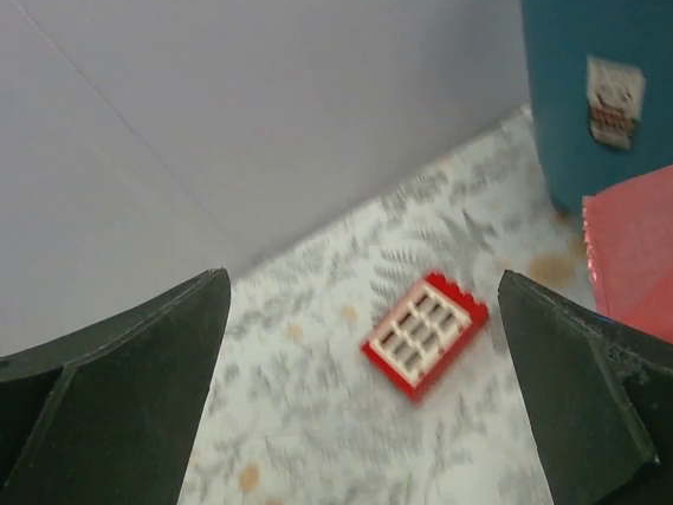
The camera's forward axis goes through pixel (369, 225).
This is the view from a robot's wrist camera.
Question: Vector, fingertips to the white grid, camera axes x forward, y left, z up, centimeters.
Answer: 24.3, -4.6, -6.9

